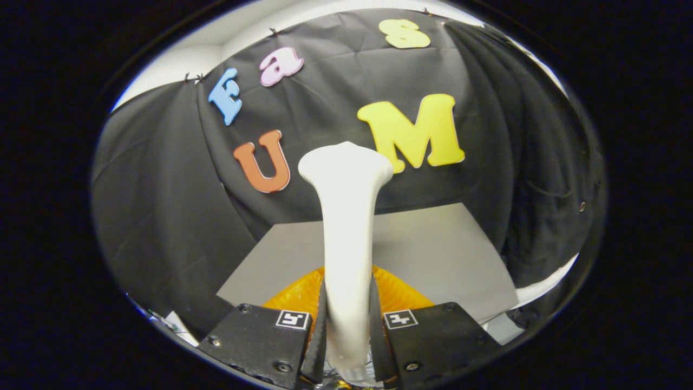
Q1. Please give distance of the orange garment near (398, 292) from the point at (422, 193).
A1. roughly 622 mm

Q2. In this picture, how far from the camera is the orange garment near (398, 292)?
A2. Looks like 97 mm.

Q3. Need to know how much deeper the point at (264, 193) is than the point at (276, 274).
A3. by 467 mm

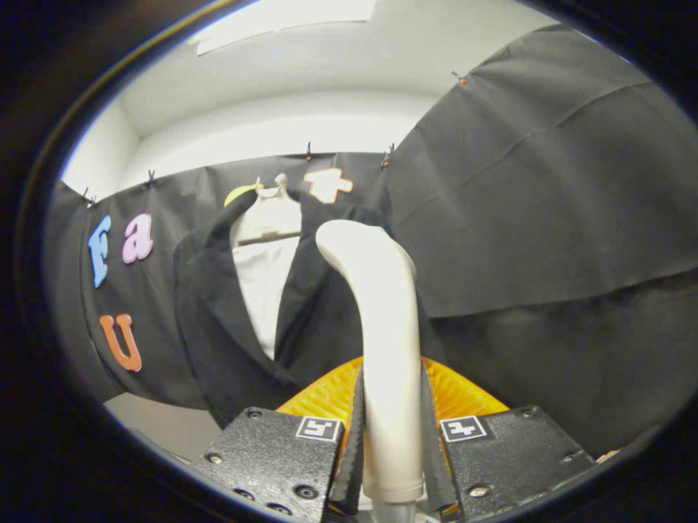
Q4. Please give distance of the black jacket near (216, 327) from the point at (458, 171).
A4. roughly 678 mm

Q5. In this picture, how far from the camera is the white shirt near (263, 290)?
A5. Looks like 342 mm.

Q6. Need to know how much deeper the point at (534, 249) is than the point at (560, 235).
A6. by 62 mm

